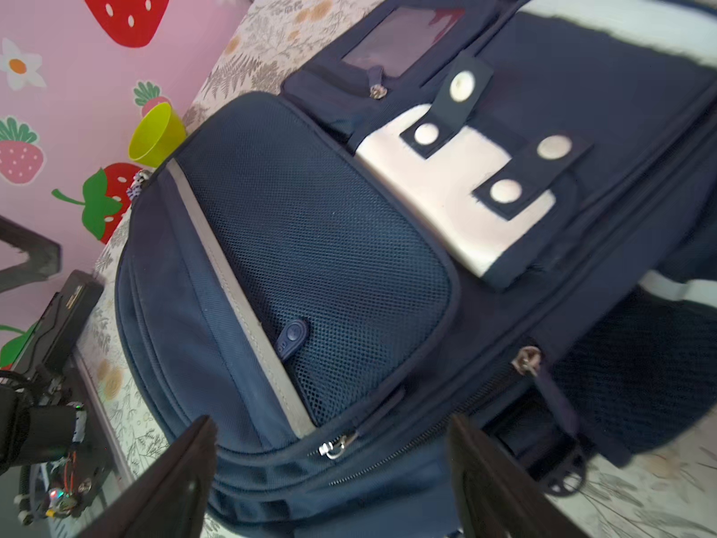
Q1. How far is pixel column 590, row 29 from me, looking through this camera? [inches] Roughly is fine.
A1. Measured from the camera, pixel column 590, row 29 is 8 in away.

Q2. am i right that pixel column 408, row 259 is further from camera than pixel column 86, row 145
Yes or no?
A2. no

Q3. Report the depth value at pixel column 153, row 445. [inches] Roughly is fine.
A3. Relative to the camera, pixel column 153, row 445 sits at a depth of 13 in.

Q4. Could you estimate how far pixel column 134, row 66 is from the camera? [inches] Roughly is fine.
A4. Pixel column 134, row 66 sits 21 in from the camera.

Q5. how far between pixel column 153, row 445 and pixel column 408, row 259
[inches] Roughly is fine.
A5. As the crow flies, pixel column 153, row 445 to pixel column 408, row 259 is 14 in.

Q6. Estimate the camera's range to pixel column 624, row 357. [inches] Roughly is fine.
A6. Judging by eye, pixel column 624, row 357 is 6 in from the camera.

